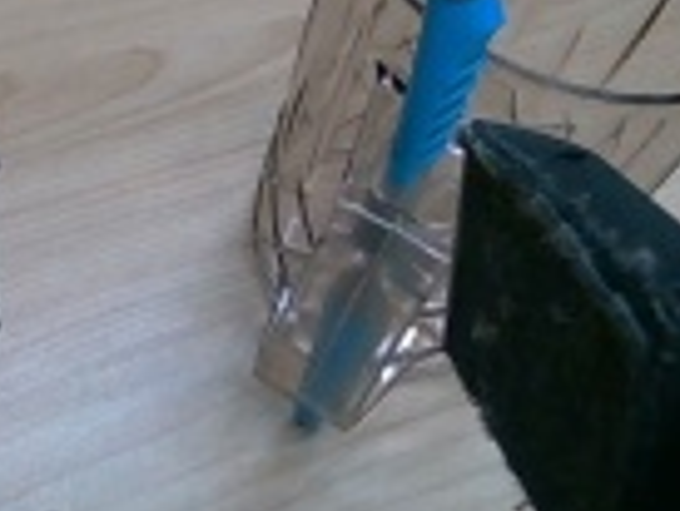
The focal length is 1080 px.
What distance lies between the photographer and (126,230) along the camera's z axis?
0.845 ft

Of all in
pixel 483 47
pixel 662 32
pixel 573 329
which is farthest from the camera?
pixel 662 32

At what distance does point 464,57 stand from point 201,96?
139 mm

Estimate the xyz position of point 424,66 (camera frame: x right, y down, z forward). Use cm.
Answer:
(1.2, -2.8, 16.4)

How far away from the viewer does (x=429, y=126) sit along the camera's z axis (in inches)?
6.73

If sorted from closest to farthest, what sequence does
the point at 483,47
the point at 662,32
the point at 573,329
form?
the point at 573,329
the point at 483,47
the point at 662,32

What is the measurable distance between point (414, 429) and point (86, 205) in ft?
0.300

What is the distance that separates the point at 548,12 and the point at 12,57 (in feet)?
0.446

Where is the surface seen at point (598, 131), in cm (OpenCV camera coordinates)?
(3.9, -2.0, 18.1)

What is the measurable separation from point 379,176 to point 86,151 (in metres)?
0.116

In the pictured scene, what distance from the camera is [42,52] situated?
281 millimetres

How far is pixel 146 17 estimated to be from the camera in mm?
299

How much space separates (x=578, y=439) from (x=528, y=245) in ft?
0.052

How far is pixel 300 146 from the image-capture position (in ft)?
0.737

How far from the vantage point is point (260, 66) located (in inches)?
11.88

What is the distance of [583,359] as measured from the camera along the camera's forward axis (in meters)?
0.085

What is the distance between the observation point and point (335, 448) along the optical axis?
9.57 inches

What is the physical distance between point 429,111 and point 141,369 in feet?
0.335

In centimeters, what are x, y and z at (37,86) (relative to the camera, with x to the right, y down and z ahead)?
(-8.0, -4.4, 27.4)

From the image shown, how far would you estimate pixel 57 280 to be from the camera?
244mm

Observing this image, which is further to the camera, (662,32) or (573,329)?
(662,32)

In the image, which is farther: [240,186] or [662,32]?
[240,186]
